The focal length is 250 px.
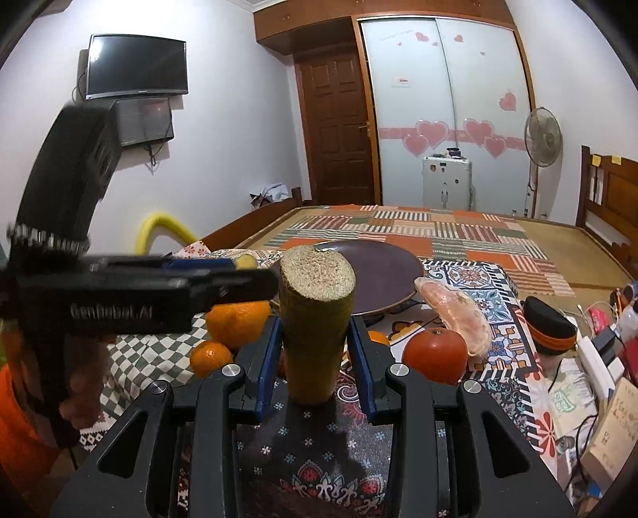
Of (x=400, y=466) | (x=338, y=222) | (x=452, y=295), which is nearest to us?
(x=400, y=466)

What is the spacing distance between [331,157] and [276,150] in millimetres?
689

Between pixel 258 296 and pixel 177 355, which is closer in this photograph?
pixel 258 296

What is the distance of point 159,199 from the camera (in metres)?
1.229

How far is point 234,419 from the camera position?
65 millimetres

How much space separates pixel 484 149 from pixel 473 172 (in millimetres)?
237

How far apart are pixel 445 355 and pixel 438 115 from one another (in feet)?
7.158

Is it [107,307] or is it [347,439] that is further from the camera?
[347,439]

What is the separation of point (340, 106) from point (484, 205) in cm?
185.2

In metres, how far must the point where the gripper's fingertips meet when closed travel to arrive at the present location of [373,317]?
0.128

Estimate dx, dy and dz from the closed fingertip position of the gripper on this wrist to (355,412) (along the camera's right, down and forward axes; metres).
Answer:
(0.029, 0.066, 0.018)

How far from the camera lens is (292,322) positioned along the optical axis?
0.099m

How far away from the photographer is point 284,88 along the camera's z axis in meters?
2.364

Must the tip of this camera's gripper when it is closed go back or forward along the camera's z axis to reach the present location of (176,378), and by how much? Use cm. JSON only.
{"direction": "forward", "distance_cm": 5.5}

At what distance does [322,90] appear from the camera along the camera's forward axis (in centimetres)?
235.1

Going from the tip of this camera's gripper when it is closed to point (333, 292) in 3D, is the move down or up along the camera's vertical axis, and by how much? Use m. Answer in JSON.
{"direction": "up", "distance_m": 0.026}

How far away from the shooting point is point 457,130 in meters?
1.569

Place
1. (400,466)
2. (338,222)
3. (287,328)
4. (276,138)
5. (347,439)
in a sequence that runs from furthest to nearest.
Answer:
(276,138)
(338,222)
(347,439)
(287,328)
(400,466)

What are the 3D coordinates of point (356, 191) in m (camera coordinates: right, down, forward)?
(0.526, -0.853, 2.768)

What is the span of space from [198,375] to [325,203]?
2.986 metres

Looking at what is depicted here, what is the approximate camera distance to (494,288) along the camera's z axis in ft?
0.810

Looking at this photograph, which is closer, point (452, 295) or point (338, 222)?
point (452, 295)

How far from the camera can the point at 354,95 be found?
224.2 centimetres

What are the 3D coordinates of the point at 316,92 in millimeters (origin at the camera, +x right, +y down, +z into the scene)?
(52, -2024, 2387)

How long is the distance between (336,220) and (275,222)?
1.059 ft

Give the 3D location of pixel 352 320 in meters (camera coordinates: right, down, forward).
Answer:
(0.020, 0.027, 0.115)

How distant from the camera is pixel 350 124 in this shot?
2.436 meters
